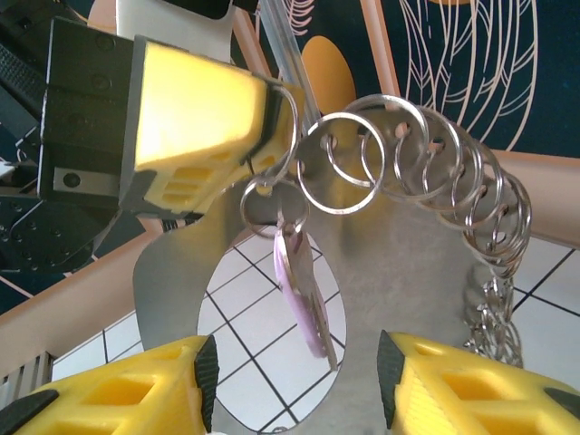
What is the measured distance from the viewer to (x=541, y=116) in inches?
16.90

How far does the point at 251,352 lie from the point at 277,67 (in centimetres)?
59.3

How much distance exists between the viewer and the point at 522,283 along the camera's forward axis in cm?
43.9

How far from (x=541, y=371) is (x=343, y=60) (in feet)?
1.86

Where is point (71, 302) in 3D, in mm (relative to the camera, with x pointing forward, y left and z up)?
(700, 431, -160)

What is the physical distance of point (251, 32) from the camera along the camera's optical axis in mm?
737

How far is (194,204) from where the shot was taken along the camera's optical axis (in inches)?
4.88

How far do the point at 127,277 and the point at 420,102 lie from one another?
64.7cm

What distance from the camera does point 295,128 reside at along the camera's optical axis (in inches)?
3.70

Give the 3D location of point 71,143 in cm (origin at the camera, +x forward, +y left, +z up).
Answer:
(13.5, 8.3, 2.9)

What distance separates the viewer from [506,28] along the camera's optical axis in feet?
1.35

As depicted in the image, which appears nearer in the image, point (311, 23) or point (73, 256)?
point (73, 256)

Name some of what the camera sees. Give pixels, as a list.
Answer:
- key (304, 290)
- keyring (292, 262)

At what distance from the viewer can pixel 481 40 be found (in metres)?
0.44

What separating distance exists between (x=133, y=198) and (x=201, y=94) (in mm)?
45

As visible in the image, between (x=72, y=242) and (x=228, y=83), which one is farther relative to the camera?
(x=72, y=242)

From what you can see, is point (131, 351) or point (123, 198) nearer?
point (123, 198)

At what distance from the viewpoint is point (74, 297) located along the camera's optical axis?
27.56 inches
